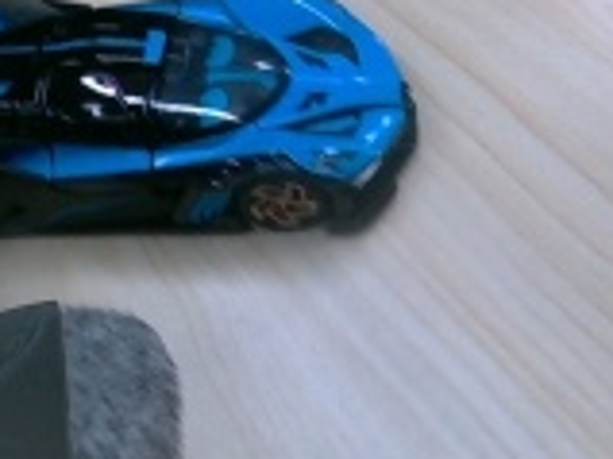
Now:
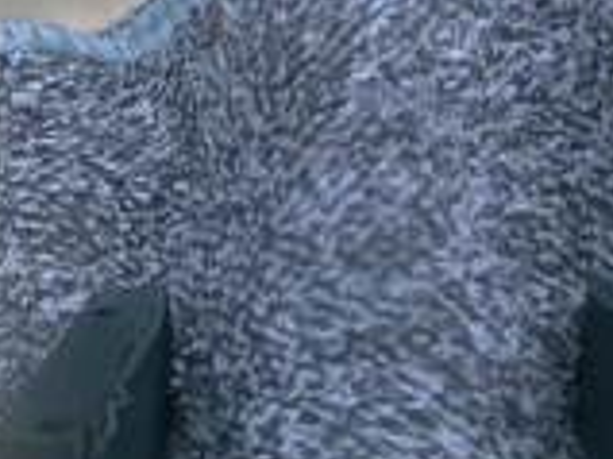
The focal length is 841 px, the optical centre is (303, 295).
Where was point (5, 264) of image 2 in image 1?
out of view
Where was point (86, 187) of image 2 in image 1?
out of view
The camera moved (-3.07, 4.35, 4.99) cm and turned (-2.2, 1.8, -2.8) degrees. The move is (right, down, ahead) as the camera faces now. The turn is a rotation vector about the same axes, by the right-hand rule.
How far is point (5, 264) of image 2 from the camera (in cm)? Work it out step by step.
Same point in image 1: out of view, so can't triangulate
Depth ≈ 9.4 cm
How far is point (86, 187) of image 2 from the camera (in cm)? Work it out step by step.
Same point in image 1: out of view, so can't triangulate
Depth ≈ 9.7 cm
